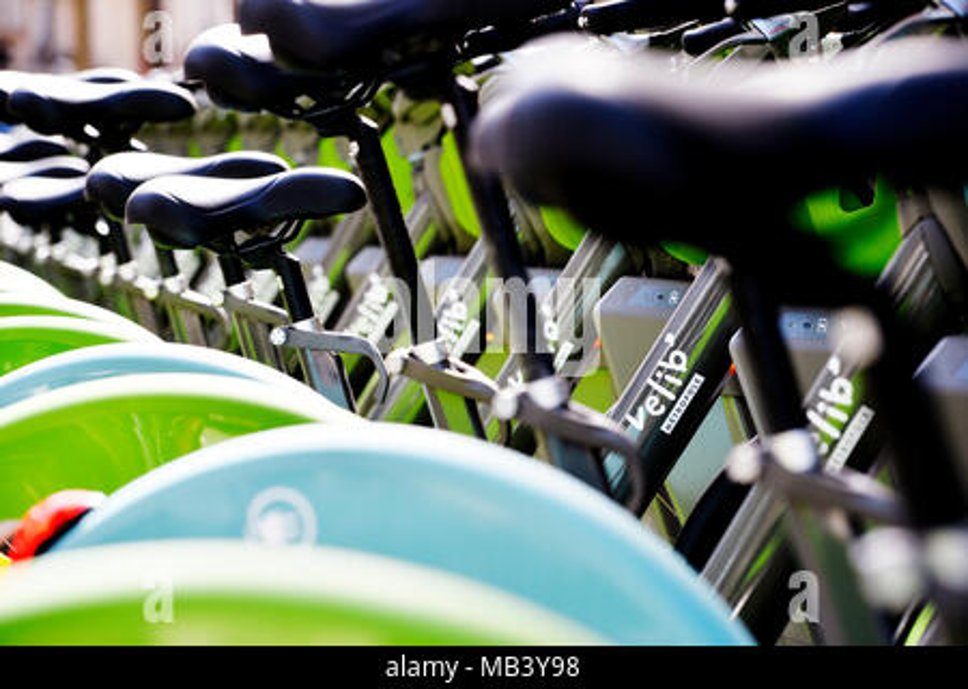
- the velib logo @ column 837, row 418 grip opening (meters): 0.06
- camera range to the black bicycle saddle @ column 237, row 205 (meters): 2.18
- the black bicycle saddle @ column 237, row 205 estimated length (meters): 0.23
